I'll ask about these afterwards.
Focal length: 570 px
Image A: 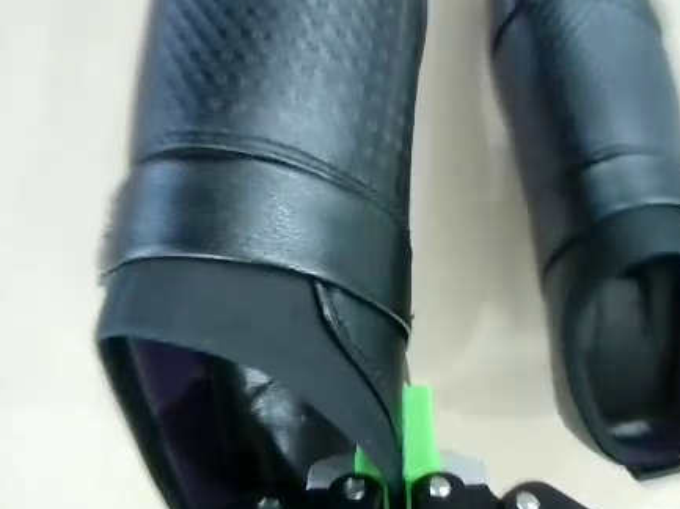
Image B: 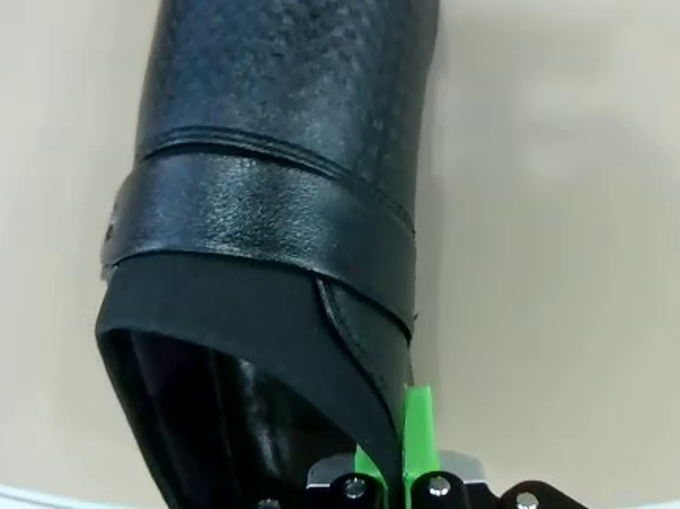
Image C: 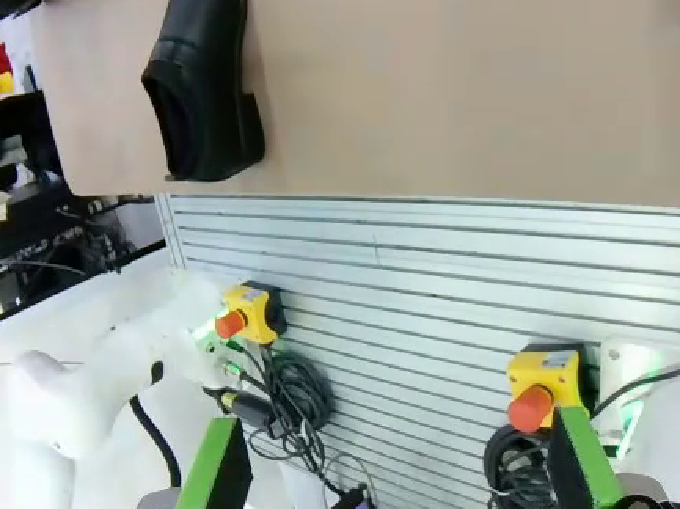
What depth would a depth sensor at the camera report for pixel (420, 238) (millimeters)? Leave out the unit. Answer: 665
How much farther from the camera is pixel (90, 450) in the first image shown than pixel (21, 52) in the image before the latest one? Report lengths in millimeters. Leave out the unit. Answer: 148
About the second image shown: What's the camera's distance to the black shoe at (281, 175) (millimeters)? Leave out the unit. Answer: 106
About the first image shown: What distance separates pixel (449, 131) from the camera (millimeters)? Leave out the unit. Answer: 269
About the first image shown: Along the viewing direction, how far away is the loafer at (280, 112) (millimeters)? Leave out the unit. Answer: 107
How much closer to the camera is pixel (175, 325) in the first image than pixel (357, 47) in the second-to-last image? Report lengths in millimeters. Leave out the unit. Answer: 24
